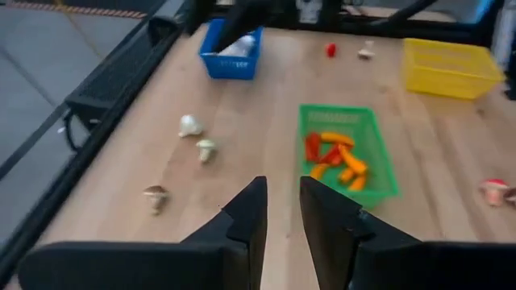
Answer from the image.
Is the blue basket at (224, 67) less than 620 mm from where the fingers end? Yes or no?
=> yes
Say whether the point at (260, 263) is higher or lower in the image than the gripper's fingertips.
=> lower
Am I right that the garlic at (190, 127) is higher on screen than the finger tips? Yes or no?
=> yes
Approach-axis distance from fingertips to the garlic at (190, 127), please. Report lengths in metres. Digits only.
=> 0.30
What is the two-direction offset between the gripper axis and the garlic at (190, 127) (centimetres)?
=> left 12, down 6
